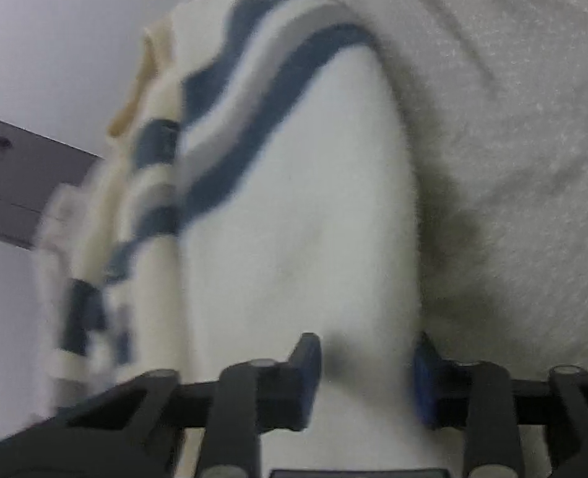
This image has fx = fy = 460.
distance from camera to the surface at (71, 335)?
0.477 m
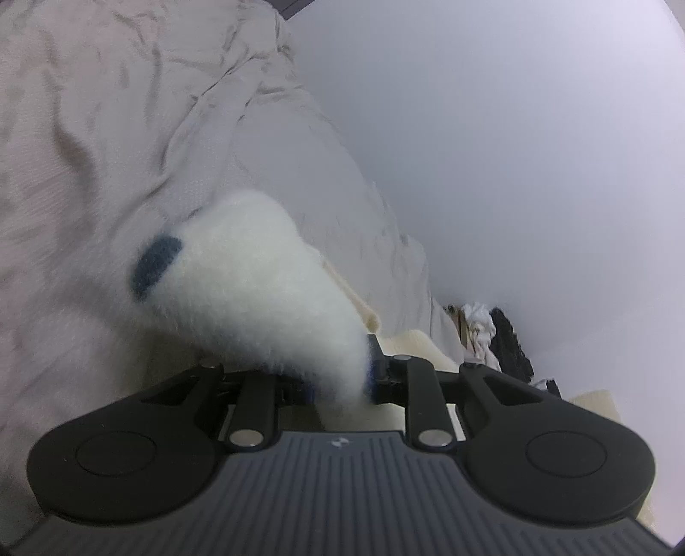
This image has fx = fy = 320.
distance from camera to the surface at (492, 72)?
1.078 m
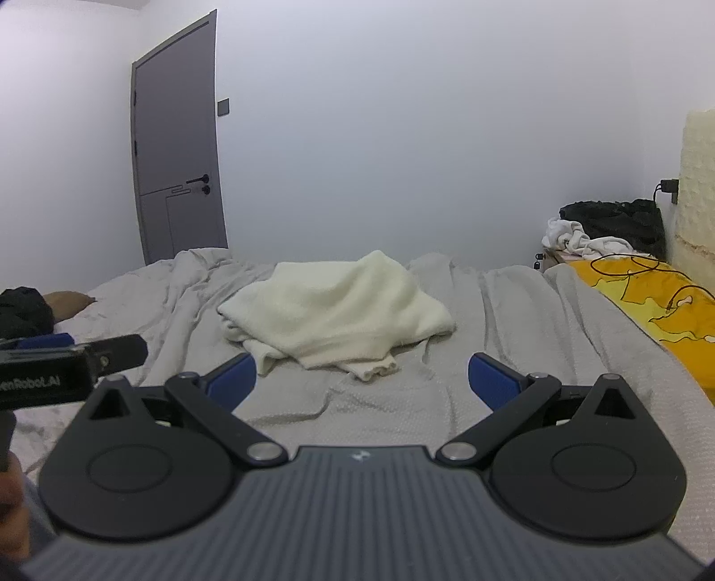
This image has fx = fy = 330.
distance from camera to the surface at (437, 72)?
1.109 m
